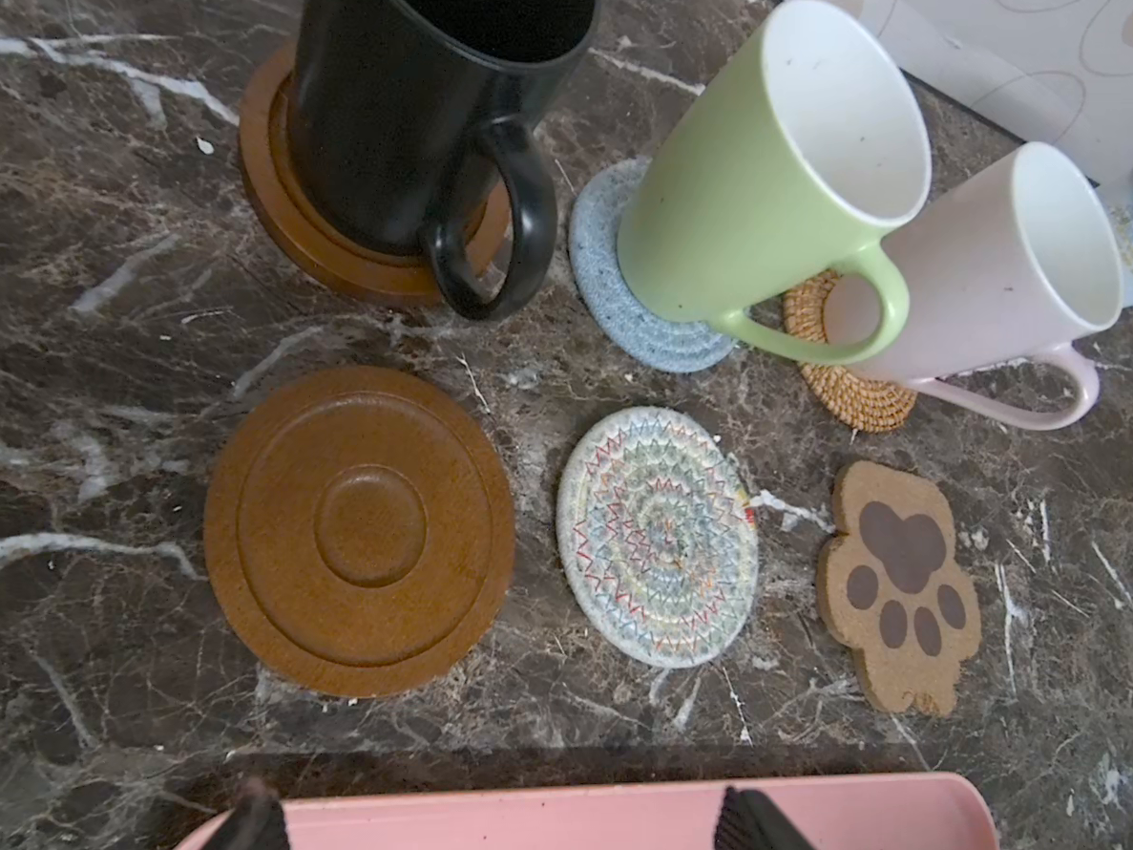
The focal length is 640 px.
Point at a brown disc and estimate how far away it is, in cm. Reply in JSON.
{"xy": [360, 518], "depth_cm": 22.7}
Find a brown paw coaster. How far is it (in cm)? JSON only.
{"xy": [894, 589], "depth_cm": 33.4}
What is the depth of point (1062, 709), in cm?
38.4
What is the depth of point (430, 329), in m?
0.262
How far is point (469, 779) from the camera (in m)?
0.232
